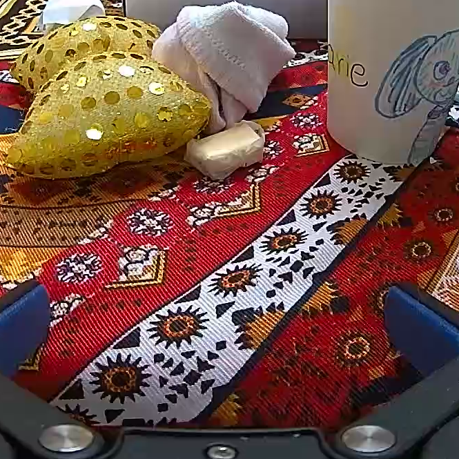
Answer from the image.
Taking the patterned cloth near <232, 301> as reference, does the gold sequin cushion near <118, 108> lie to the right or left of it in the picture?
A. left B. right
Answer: A.
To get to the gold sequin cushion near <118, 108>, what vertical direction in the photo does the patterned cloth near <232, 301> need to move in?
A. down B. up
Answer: B.
